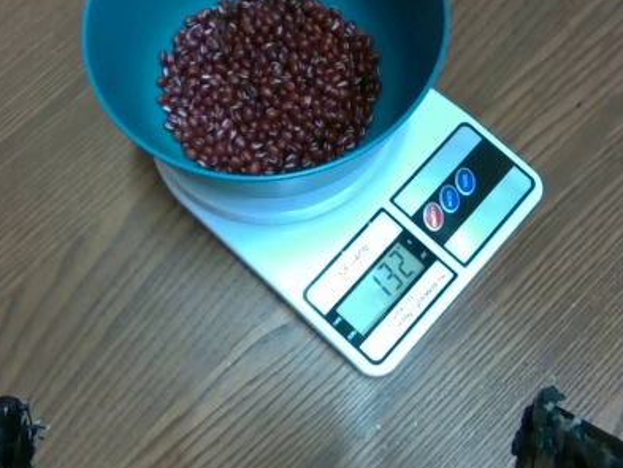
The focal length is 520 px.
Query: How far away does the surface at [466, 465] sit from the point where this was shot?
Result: About 10.5 inches.
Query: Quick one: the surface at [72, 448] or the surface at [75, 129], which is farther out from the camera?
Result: The surface at [75, 129].
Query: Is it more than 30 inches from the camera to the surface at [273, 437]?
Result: No.
